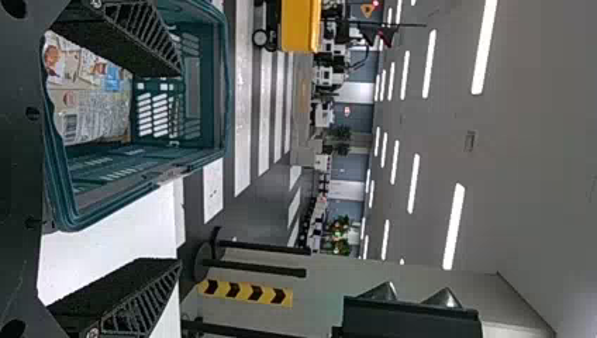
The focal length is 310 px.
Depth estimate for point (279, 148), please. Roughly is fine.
214 in.

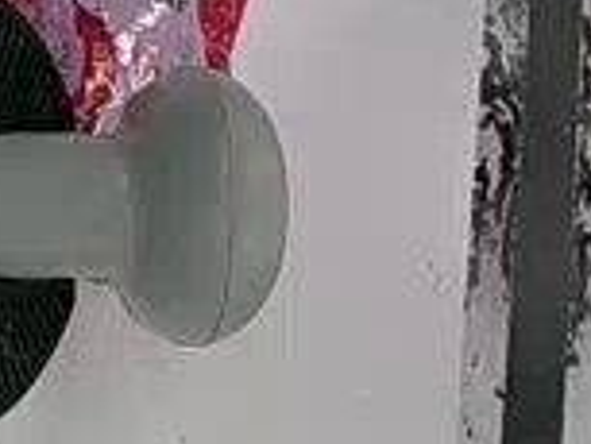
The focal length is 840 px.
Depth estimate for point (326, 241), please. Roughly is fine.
17 in.

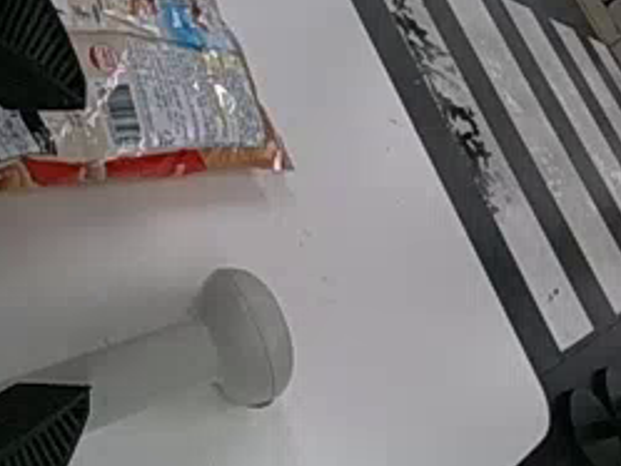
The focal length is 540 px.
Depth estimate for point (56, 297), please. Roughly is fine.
10 in.

